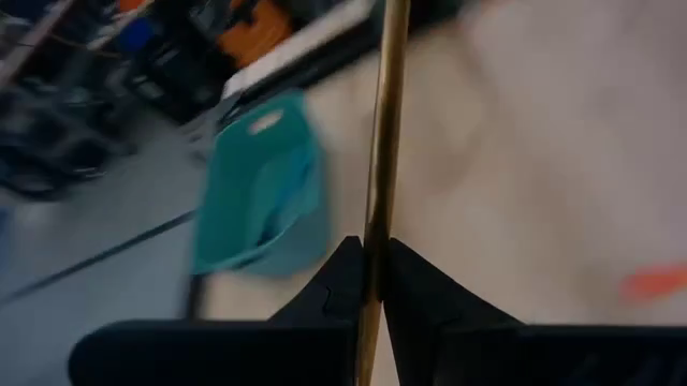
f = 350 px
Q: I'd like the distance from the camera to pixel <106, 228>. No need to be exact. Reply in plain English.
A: The camera is 2.7 m from pixel <106, 228>.
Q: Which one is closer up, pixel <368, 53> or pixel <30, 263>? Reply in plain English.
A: Pretty sure it's pixel <368, 53>.
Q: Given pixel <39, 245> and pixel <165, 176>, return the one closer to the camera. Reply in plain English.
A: Pixel <165, 176> is closer to the camera.
